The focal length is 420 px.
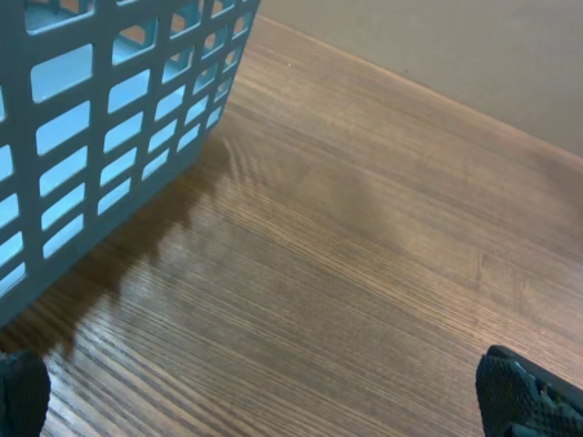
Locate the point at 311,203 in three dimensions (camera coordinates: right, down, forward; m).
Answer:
(0.016, -0.013, 0.349)

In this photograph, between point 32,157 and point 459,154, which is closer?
point 32,157

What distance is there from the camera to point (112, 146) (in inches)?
7.73

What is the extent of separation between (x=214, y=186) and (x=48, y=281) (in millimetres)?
147

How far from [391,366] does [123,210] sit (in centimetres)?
19.2

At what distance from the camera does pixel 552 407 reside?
0.241ft

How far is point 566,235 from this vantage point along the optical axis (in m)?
0.424

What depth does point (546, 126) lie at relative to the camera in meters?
0.560

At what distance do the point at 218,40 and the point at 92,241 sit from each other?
5.37 inches

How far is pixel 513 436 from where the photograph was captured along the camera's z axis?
83 mm

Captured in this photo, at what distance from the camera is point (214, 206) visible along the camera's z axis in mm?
313

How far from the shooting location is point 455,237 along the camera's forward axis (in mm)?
371

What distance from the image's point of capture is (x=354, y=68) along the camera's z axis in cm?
55.9

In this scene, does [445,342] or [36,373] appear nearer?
[36,373]

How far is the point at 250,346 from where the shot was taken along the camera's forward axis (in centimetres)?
24.4

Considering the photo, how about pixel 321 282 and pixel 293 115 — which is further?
pixel 293 115

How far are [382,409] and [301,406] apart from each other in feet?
0.161

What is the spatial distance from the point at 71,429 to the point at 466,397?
224 mm

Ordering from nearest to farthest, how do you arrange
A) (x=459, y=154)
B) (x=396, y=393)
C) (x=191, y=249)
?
(x=396, y=393) → (x=191, y=249) → (x=459, y=154)

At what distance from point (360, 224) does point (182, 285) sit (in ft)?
0.516

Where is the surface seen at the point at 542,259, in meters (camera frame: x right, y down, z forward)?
(0.223, 0.037, 0.384)

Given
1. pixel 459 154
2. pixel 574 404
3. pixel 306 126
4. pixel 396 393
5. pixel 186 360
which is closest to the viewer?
pixel 574 404

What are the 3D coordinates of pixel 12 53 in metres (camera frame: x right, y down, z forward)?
(-0.076, -0.045, 0.110)
